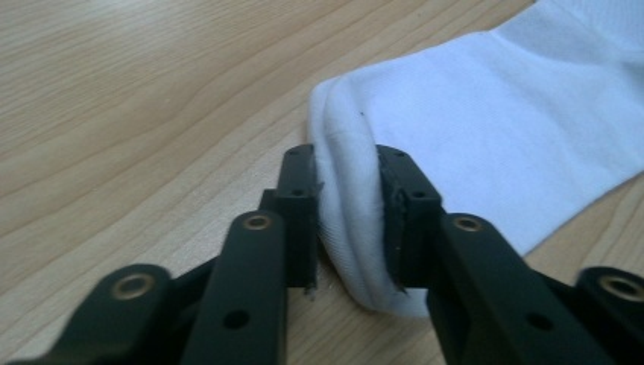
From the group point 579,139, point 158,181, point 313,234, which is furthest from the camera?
point 579,139

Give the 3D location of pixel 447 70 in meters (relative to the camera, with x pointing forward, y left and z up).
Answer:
(0.131, -0.050, 0.045)

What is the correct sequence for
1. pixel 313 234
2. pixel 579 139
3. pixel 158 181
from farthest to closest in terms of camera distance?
pixel 579 139 → pixel 158 181 → pixel 313 234

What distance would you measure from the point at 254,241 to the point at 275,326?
0.022 m

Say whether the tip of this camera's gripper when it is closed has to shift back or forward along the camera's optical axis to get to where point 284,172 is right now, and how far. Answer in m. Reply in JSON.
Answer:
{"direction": "back", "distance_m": 0.024}

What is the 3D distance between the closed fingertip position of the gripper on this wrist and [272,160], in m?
0.030

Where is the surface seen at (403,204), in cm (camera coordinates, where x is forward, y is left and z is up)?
(7.8, -1.9, -0.5)

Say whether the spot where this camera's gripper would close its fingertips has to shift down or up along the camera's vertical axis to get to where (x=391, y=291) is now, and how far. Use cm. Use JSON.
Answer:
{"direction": "down", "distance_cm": 2.7}

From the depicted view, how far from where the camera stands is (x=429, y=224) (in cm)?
7.7

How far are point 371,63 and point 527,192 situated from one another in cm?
8.0

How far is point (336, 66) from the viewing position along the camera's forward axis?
0.456 feet

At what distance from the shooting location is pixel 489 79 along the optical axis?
13.4 centimetres

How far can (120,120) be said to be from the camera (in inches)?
4.60

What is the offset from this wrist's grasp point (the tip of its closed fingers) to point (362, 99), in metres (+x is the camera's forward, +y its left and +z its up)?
(0.008, -0.005, 0.032)

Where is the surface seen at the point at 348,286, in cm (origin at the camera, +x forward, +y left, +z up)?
(9.8, -0.8, -3.1)

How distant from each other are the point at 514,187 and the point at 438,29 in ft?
0.282

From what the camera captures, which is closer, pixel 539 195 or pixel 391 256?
pixel 391 256

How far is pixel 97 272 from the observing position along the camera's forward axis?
9.7 centimetres

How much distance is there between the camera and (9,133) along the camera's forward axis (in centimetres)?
11.0

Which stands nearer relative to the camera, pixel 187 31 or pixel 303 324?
pixel 303 324

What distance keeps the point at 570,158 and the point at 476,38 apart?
66mm

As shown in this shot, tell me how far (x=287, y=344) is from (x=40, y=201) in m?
0.089

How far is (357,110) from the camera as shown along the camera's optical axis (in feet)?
0.363

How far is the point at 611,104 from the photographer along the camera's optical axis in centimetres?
14.2

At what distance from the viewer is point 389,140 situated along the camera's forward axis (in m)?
0.115

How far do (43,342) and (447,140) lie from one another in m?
0.136
